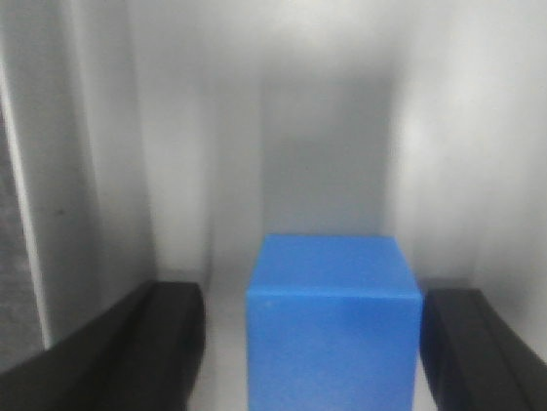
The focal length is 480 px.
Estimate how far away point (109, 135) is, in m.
0.116
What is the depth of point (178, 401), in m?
0.099
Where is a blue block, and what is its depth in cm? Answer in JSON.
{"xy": [334, 302], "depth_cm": 9.6}
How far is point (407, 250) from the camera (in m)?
0.125
